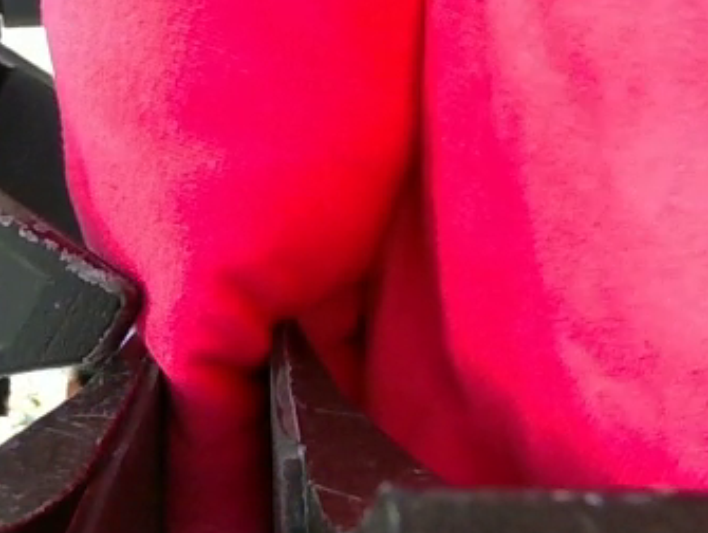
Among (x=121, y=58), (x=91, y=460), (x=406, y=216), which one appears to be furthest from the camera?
(x=406, y=216)

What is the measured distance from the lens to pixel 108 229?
0.121m

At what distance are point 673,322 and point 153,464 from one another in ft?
0.175

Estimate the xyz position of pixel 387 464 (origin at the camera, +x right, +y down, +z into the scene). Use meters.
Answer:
(0.003, 0.019, 0.084)

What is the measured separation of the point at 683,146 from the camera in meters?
0.085

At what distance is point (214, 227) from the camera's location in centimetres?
11.1

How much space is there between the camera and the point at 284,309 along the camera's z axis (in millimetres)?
124

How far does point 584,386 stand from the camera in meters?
0.098

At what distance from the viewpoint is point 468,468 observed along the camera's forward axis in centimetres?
12.0

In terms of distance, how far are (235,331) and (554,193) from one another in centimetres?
4.7

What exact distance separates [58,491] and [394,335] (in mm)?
72

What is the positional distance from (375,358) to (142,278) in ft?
0.138

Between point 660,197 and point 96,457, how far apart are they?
0.062 metres

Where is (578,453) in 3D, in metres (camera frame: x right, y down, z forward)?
(0.025, 0.021, 0.099)

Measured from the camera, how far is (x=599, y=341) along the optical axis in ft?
0.314

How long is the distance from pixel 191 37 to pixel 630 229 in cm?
5.8

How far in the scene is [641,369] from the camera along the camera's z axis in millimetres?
91

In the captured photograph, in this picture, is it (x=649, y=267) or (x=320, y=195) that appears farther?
(x=320, y=195)

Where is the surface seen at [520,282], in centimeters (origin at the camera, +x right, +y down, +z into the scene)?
(2.0, 0.2, 10.6)

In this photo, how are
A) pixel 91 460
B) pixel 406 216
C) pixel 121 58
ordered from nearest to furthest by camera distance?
pixel 91 460
pixel 121 58
pixel 406 216

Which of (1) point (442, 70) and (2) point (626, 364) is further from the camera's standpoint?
(1) point (442, 70)

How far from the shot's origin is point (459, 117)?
4.51 inches

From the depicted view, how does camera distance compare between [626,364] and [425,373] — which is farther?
[425,373]
